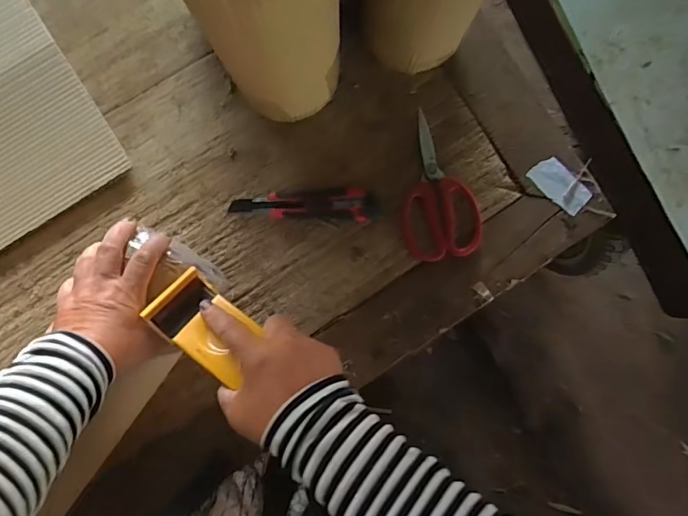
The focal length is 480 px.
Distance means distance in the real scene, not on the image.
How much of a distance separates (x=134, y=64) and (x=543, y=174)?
55.0cm

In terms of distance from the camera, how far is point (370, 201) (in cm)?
59.9

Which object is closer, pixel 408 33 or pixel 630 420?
pixel 408 33

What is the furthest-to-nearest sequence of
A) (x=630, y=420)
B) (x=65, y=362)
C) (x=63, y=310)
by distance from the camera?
(x=630, y=420) → (x=63, y=310) → (x=65, y=362)

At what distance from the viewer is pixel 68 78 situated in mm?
596

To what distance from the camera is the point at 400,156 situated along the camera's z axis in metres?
0.61

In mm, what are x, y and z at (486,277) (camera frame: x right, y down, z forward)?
(184, 26, 612)

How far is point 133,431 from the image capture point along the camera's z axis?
1.901 feet

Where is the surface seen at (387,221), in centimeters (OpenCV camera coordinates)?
(5.5, -4.6, 60.4)

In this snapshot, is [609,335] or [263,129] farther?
[609,335]

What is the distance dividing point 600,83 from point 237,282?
2.325 ft

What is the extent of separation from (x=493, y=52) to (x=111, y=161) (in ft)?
1.65

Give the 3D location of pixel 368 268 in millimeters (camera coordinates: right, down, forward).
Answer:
(31, 14, 607)

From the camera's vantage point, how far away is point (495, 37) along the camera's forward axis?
0.61 m

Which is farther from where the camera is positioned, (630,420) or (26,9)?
(630,420)

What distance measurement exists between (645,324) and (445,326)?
2.517 feet

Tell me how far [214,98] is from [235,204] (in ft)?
0.45

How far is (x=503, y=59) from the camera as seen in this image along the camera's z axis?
615 millimetres

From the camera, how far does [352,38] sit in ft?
1.96

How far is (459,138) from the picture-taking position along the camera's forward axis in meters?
0.61

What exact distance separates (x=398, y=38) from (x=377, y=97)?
3.04 inches

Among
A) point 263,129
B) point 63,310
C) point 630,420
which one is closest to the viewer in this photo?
point 63,310

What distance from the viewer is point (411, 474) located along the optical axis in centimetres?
34.0
